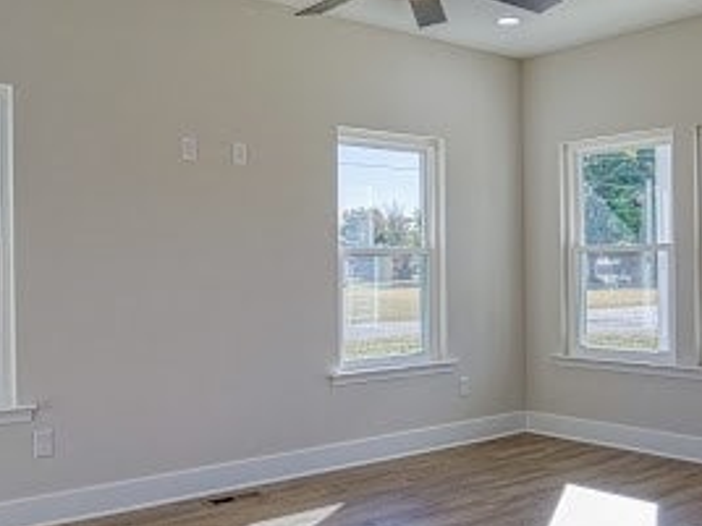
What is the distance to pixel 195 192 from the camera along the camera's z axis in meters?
4.96

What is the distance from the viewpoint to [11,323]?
14.3 ft

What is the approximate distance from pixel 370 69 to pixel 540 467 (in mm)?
2749

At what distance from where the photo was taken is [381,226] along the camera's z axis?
588cm

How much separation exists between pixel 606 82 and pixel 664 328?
173 cm

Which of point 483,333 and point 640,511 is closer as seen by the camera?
point 640,511

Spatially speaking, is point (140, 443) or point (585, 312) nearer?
point (140, 443)

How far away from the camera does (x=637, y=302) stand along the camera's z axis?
602 centimetres

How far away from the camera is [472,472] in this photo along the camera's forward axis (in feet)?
17.6

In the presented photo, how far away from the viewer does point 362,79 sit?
5.70 m

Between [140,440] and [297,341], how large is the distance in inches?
43.7

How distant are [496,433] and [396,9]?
308cm

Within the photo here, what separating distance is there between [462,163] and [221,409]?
8.17 ft

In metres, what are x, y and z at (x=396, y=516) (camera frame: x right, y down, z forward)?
(0.24, 1.29, 4.46)

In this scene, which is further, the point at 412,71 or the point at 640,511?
the point at 412,71

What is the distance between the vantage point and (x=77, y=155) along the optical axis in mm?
4555

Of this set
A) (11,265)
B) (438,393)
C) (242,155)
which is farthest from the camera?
(438,393)

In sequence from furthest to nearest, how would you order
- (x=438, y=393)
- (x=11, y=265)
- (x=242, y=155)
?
1. (x=438, y=393)
2. (x=242, y=155)
3. (x=11, y=265)

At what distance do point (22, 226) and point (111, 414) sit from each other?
1064mm

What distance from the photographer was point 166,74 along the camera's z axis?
4.86 metres

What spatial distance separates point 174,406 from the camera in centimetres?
487

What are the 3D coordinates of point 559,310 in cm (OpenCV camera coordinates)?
(153, 35, 642)

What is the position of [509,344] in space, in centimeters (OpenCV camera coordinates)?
(119, 61, 657)
